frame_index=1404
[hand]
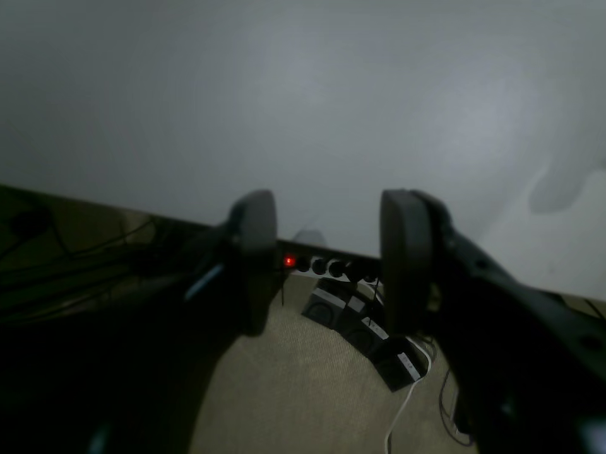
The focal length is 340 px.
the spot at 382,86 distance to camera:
16.8 centimetres.
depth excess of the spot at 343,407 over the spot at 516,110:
78.4 centimetres.
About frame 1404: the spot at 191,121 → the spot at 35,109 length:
8.1 centimetres.
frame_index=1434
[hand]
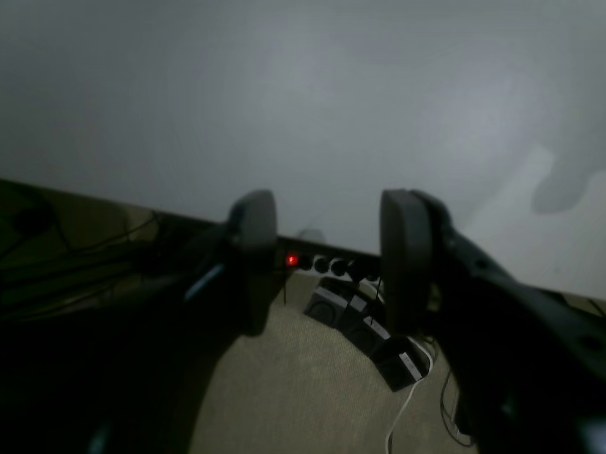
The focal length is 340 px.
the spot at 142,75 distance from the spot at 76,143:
4.8 centimetres.
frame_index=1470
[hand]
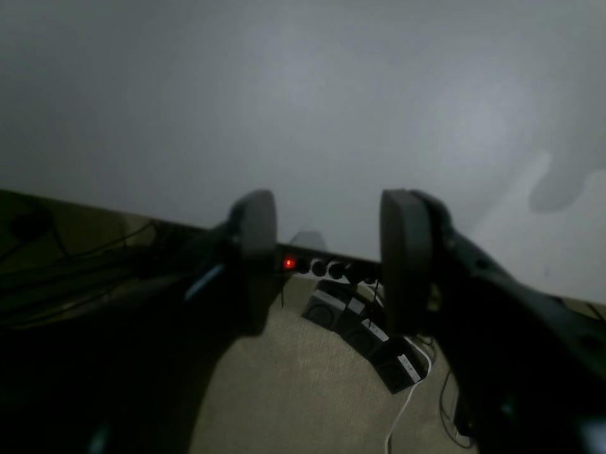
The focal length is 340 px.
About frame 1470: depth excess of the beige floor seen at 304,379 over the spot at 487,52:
77.3 centimetres.
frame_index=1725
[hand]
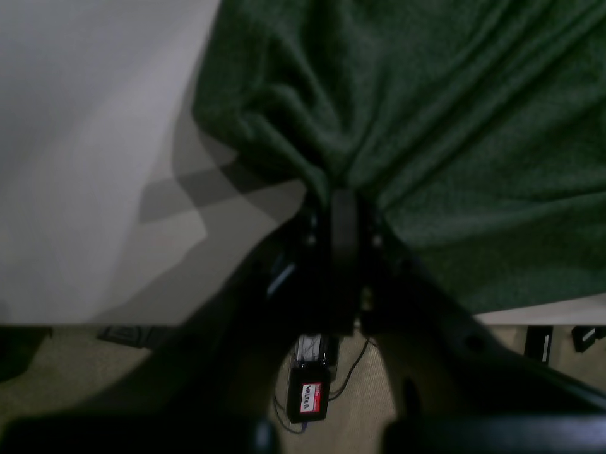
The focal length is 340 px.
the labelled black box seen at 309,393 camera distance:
86.8 centimetres.
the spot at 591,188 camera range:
15.5 centimetres.
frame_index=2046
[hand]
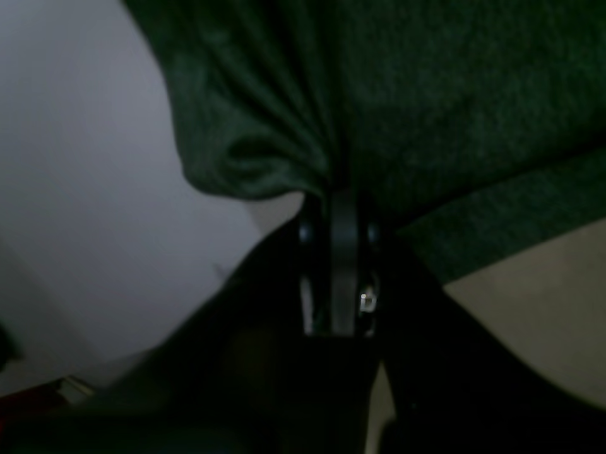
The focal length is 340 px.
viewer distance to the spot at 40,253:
26.8 centimetres.
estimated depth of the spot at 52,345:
38.8 centimetres.
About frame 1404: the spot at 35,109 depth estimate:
18.8 centimetres.
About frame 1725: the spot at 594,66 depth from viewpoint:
15.8 centimetres.
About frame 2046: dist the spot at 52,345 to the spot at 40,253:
17.7 centimetres.
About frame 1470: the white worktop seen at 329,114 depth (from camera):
17.1 centimetres.
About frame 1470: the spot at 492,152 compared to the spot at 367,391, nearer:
The spot at 492,152.
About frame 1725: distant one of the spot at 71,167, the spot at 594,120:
The spot at 594,120.
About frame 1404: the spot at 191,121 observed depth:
18.2 centimetres.
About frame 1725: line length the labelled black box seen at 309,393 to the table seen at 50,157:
88.0 centimetres.
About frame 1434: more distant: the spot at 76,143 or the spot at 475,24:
The spot at 76,143.
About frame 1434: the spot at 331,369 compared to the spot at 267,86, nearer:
The spot at 267,86.
